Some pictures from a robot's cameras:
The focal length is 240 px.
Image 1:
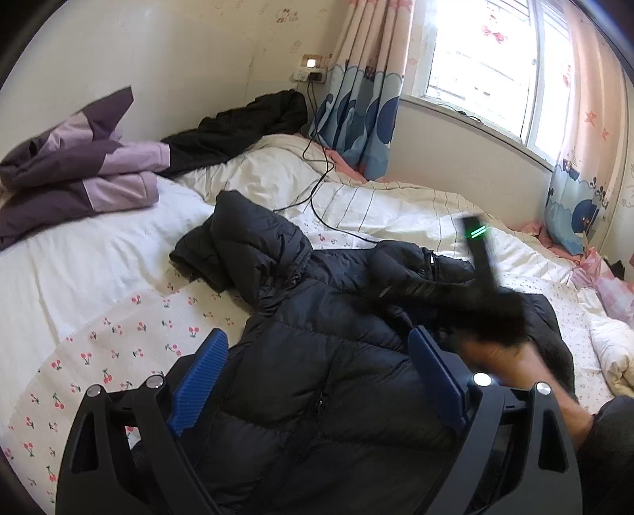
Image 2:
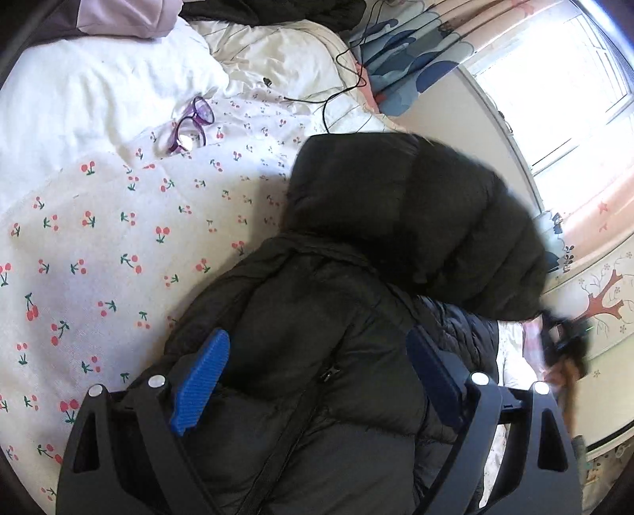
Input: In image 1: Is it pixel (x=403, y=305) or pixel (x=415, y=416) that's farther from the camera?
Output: pixel (x=403, y=305)
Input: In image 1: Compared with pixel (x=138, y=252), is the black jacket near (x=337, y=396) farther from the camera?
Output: no
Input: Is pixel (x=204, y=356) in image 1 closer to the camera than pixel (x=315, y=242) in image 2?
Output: yes
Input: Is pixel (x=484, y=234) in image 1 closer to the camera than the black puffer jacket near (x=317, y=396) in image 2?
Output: no
